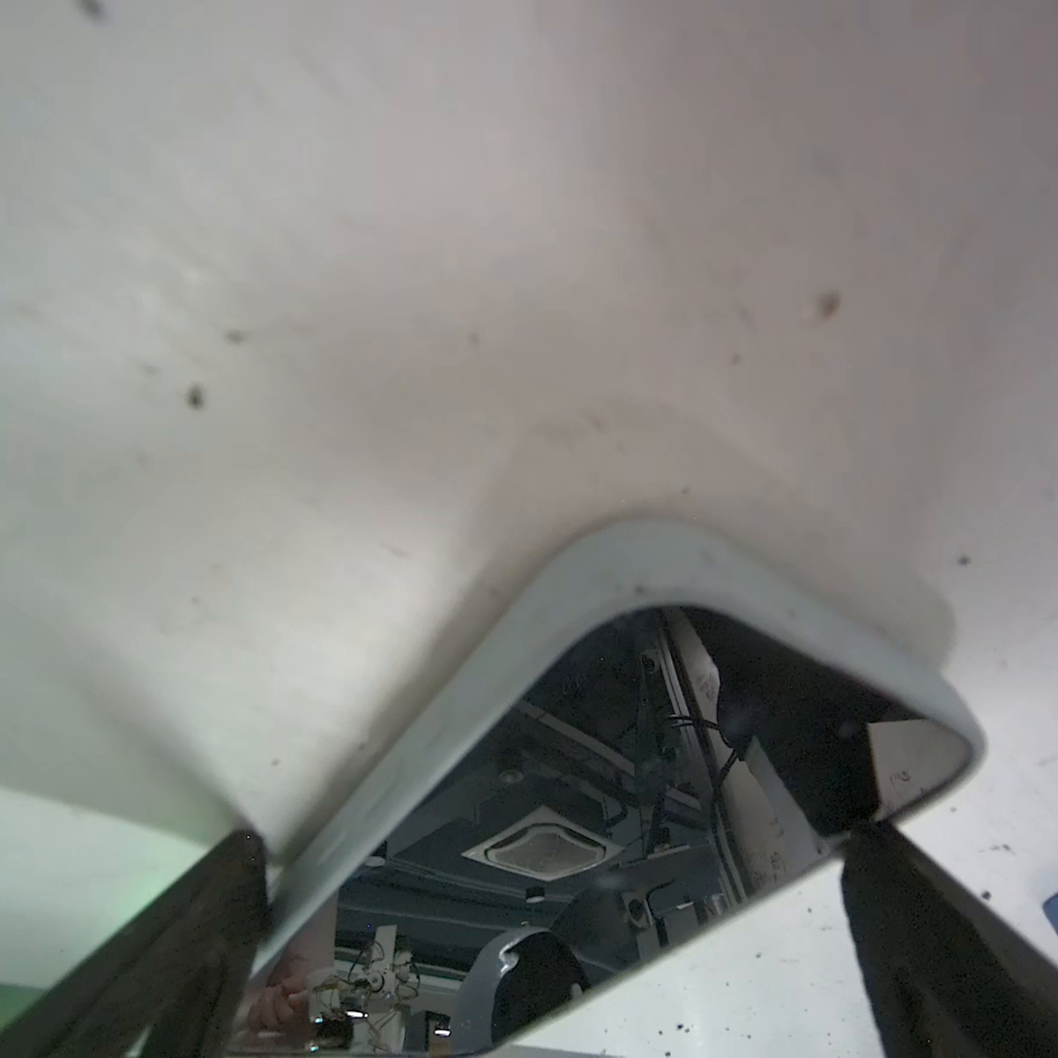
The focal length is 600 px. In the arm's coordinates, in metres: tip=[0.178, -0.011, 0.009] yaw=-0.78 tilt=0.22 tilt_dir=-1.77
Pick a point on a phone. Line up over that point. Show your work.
Phone: pixel (595, 778)
Where the gripper would land: (553, 865)
Gap right in the picture ≈ 0.006 m
Gap up in the picture ≈ 0.024 m
Picture right, in the arm's axes = (cos(yaw), sin(yaw)) = (cos(-0.78), sin(-0.78)) = (0.711, -0.703)
Picture up, in the arm's axes = (-sin(yaw), cos(yaw)) = (0.703, 0.711)
Move = gap right × picture right + gap up × picture up = 0.006 × (0.711, -0.703) + 0.024 × (0.703, 0.711) = (0.021, 0.013) m
New position = tip + move = (0.178, -0.011) + (0.021, 0.013) = (0.199, 0.002) m
Length of the move = √(0.021² + 0.013²) = 0.025 m
Already lined up (within 0.02 m)? 0.025 ≥ 0.02, so no
